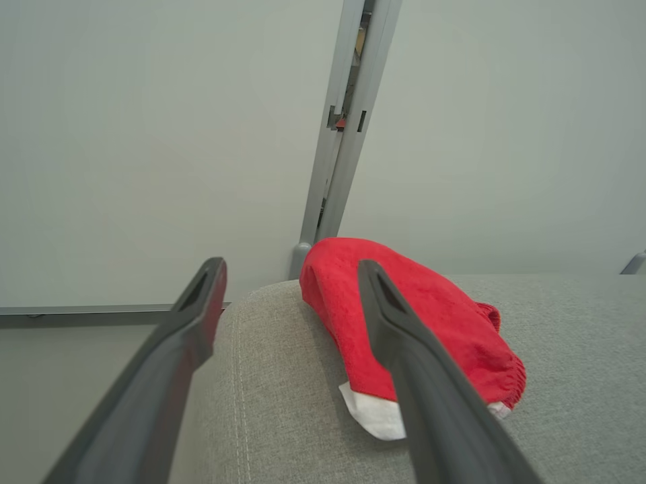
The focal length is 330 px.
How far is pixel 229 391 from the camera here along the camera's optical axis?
277 millimetres

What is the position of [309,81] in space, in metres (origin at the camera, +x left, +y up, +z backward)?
(0.020, 0.247, -0.505)

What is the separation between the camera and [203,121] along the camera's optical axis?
0.485m

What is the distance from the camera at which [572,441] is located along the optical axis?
0.254 m

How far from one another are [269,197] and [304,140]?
117mm

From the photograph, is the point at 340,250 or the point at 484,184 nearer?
the point at 340,250

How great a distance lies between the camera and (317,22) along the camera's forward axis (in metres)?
0.465

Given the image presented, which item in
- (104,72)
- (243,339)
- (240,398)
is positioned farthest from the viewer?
(104,72)

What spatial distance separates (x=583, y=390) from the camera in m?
0.302

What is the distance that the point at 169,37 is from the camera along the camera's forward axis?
41.5 cm

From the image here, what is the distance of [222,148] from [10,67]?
29.9 centimetres

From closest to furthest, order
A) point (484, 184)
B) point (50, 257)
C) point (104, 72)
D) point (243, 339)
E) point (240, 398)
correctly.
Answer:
1. point (240, 398)
2. point (243, 339)
3. point (104, 72)
4. point (50, 257)
5. point (484, 184)

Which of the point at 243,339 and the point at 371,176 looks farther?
the point at 371,176

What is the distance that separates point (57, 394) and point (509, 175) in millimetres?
953

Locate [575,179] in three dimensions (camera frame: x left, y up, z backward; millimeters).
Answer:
(-548, 138, -777)

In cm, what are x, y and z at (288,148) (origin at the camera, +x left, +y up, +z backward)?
(5.8, 15.7, -54.9)

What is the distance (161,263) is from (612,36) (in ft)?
2.991

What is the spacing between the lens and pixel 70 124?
1.402 ft

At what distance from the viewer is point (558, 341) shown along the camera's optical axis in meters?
0.357

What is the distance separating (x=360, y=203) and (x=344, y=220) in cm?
4.5

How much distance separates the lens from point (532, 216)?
802 mm

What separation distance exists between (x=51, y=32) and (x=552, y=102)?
819mm

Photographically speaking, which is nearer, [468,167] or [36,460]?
[36,460]
